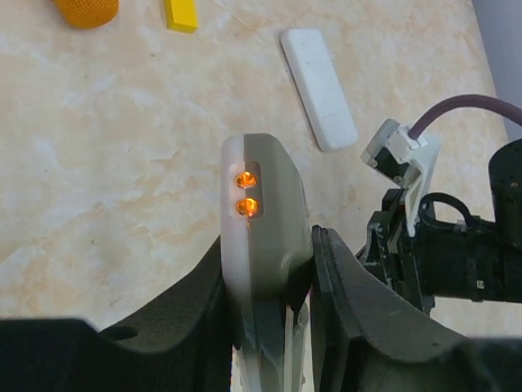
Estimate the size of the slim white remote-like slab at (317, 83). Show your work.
True size: about 13.4 cm
Edge pixels: (297, 28), (341, 147)
Size in pixels = sqrt((341 - 297)^2 + (147 - 28)^2) = 127 px
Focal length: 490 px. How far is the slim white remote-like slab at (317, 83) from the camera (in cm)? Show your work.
Depth = focal length * true size / size in pixels = 490 * 13.4 / 127 = 51.7 cm
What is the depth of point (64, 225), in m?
0.33
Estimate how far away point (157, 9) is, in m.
0.42
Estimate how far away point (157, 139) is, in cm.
38.9
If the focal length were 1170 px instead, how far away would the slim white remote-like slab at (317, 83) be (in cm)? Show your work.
Depth = focal length * true size / size in pixels = 1170 * 13.4 / 127 = 123.4 cm
